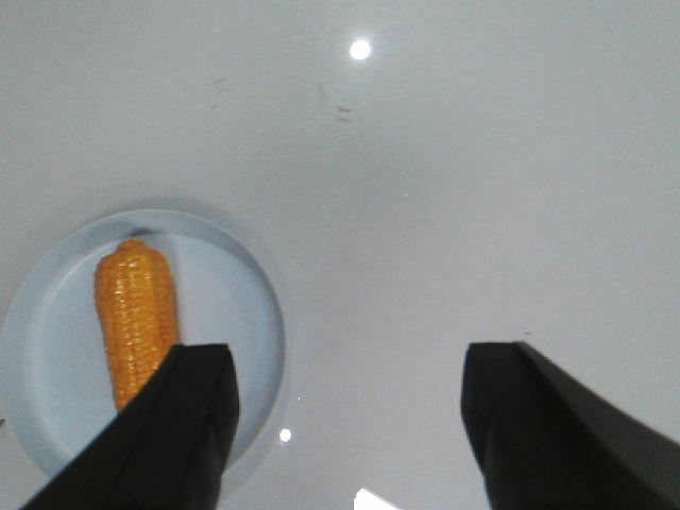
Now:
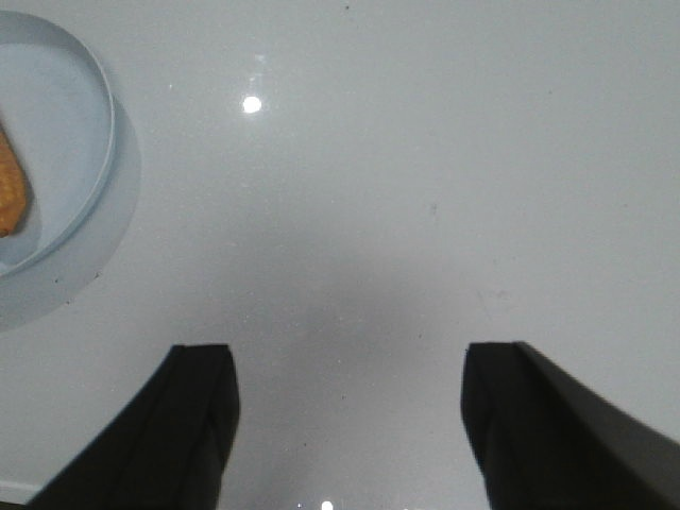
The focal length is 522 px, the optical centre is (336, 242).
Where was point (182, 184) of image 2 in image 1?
[319, 459]
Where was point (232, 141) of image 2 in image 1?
[378, 434]
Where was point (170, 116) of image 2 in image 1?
[330, 383]
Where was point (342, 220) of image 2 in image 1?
out of view
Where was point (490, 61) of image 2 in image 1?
hidden
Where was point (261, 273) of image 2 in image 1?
out of view
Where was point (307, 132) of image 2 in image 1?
[450, 453]
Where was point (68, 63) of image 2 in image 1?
[254, 286]
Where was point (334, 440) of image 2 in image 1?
out of view
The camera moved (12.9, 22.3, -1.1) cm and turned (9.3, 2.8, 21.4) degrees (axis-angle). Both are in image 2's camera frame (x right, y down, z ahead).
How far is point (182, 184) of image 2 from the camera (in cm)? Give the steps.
Match in image 1: (319, 459)
Lens distortion: small
Corrected for the turn = (319, 459) rotated by (-9.3, -2.8, -21.4) degrees = (395, 559)
Parallax in y = 559 - 184 = 375 px
Pixels from centre = 559 - 242 = 317 px
Depth = (focal length × move down - pixels from centre × move ahead) / parallax = (522 × 22.3 - 317 × (-1.1)) / 375 = (11640.6 - (-348.7)) / 375 = 11989.3 / 375 = 32.0 cm
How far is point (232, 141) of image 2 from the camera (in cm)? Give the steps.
Match in image 1: (378, 434)
Lens distortion: small
Corrected for the turn = (378, 434) rotated by (-9.3, -2.8, -21.4) degrees = (443, 507)
Parallax in y = 507 - 141 = 366 px
Pixels from centre = 507 - 242 = 265 px
Depth = (focal length × move down - pixels from centre × move ahead) / parallax = (522 × 22.3 - 265 × (-1.1)) / 366 = (11640.6 - (-291.5)) / 366 = 11932.1 / 366 = 32.6 cm
